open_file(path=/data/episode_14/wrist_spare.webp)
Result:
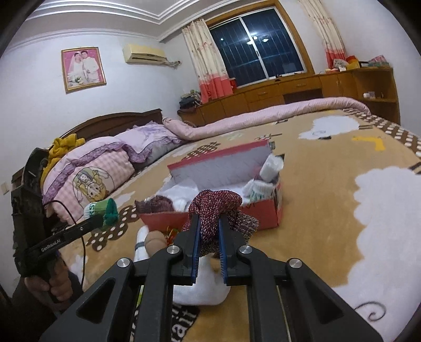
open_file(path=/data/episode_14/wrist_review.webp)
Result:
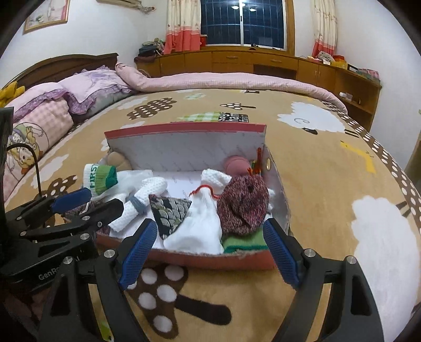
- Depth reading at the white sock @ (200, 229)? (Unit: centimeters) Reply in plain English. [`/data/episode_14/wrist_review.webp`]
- The depth is 14.9 cm.
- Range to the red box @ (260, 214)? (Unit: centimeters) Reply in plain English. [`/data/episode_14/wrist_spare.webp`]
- About 20.9 cm.
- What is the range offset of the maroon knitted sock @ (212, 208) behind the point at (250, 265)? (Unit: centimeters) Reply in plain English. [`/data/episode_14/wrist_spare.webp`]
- The maroon knitted sock @ (212, 208) sits 5.5 cm further back.
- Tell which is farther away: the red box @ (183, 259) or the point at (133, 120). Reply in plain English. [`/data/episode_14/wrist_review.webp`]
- Probably the point at (133, 120).
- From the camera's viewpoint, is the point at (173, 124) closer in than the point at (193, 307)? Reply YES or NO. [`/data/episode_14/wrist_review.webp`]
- NO
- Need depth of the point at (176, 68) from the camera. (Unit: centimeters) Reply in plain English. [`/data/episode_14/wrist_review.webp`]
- That's 183.5 cm.
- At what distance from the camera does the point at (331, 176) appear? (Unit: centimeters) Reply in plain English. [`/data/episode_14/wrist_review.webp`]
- The depth is 24.2 cm.
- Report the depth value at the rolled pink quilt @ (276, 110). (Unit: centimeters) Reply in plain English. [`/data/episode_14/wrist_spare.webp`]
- 101.4 cm, roughly.
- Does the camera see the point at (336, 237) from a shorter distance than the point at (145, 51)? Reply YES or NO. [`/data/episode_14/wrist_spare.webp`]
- YES
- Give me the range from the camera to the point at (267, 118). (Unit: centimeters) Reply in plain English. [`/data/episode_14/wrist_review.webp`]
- That's 44.7 cm.
